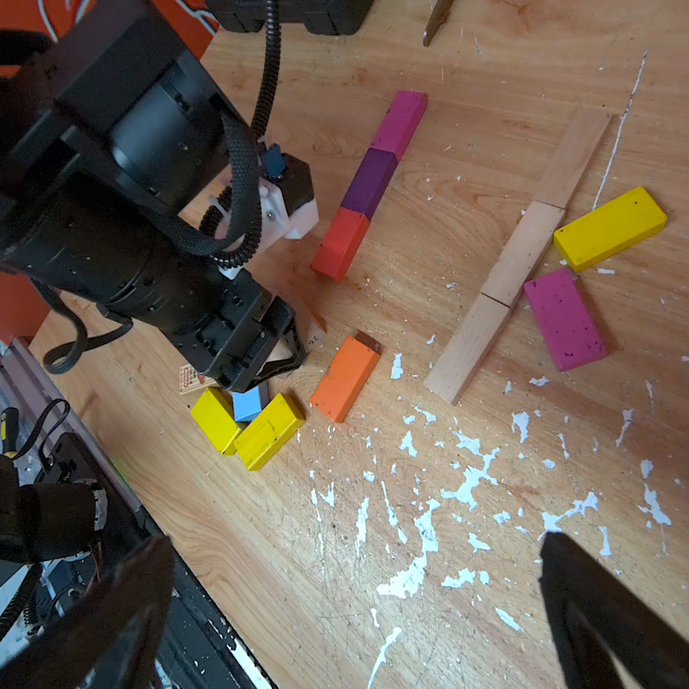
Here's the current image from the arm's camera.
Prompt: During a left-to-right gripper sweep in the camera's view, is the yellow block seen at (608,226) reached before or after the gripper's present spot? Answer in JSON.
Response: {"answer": "after"}

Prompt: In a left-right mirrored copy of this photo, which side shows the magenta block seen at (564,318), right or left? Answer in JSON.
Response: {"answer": "left"}

